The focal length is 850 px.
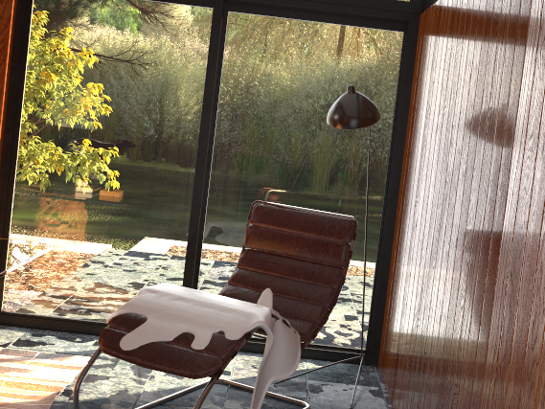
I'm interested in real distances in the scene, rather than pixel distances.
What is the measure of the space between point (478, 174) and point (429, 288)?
0.80 meters

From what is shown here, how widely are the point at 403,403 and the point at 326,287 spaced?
2.07ft

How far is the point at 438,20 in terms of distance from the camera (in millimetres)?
3943

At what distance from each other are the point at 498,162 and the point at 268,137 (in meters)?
2.33

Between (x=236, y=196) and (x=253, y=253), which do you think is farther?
(x=236, y=196)

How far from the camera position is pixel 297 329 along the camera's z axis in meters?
3.84

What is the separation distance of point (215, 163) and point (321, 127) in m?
0.62

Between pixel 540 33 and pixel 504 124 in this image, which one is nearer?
pixel 540 33

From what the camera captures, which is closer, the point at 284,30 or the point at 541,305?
the point at 541,305

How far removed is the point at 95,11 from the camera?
464 centimetres

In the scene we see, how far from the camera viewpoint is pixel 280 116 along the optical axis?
15.5ft

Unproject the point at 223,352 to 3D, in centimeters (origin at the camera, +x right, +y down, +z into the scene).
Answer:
(-18, 54, 319)

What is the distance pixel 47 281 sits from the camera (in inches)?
189

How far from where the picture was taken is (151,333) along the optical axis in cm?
334

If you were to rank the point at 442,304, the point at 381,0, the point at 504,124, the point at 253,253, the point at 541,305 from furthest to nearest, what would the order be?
the point at 381,0 → the point at 253,253 → the point at 442,304 → the point at 504,124 → the point at 541,305

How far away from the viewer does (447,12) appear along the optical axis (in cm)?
370

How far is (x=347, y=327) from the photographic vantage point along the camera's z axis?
4824 millimetres

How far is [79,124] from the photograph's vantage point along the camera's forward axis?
470 centimetres

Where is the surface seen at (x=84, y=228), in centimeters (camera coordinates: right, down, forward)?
(-104, 13, 476)

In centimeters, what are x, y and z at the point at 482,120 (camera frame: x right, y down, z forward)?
(70, -28, 280)

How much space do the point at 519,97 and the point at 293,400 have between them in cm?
213

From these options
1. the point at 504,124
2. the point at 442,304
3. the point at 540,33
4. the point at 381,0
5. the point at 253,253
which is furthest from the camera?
the point at 381,0

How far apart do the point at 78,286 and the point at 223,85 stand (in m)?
1.38
